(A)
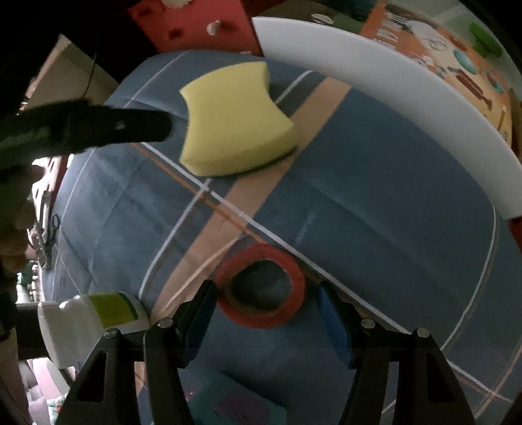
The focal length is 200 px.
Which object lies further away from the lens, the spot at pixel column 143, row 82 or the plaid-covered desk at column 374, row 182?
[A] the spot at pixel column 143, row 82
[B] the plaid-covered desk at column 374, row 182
A
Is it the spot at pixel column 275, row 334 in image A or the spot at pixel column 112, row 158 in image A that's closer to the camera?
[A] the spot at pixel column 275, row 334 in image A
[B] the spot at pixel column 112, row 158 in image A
A
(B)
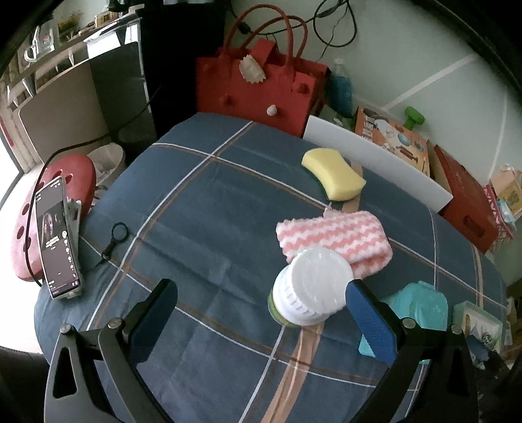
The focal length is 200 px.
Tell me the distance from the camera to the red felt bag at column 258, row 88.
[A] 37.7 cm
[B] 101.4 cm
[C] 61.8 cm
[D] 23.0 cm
A
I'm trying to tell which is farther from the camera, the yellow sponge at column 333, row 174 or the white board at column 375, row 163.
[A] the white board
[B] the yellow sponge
A
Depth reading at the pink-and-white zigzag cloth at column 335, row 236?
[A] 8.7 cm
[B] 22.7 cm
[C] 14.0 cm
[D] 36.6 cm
B
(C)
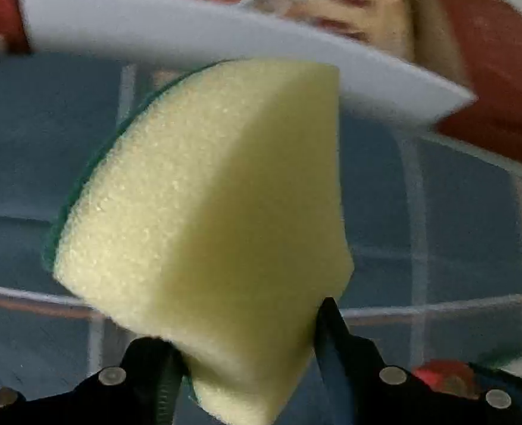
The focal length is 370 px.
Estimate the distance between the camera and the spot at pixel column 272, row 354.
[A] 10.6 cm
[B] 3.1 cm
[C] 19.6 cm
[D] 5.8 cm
A
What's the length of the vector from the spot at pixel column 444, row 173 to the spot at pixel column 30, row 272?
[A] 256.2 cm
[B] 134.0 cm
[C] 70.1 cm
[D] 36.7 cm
D
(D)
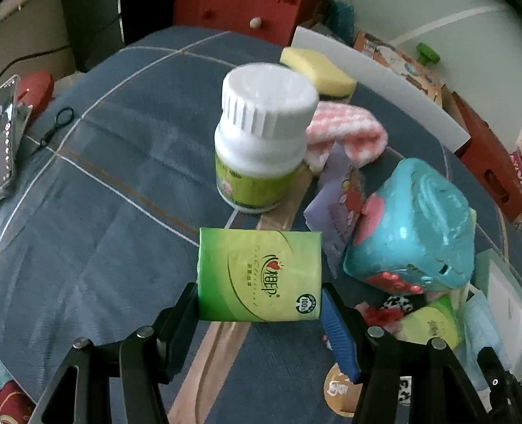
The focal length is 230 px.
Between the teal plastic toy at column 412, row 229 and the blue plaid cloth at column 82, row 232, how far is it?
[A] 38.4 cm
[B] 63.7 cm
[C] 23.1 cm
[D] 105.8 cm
C
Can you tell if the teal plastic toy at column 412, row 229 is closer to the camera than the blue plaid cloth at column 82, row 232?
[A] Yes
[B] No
A
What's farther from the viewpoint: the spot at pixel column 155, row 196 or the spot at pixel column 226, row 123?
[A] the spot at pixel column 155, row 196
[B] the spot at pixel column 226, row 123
A
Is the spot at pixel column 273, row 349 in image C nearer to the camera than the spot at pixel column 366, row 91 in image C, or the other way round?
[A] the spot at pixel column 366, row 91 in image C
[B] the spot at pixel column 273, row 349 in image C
B
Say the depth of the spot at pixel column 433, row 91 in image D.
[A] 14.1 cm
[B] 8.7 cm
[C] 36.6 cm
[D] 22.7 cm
C
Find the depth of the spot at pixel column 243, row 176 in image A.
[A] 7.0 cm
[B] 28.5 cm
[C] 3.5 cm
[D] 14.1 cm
D
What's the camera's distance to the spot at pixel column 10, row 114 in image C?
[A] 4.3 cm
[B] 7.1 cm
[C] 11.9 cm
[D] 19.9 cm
D
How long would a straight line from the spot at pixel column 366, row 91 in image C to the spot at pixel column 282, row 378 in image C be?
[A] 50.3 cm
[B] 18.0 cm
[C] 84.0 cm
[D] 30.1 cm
D
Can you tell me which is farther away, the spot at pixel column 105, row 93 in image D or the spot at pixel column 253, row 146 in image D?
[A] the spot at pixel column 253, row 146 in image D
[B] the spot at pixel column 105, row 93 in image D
B
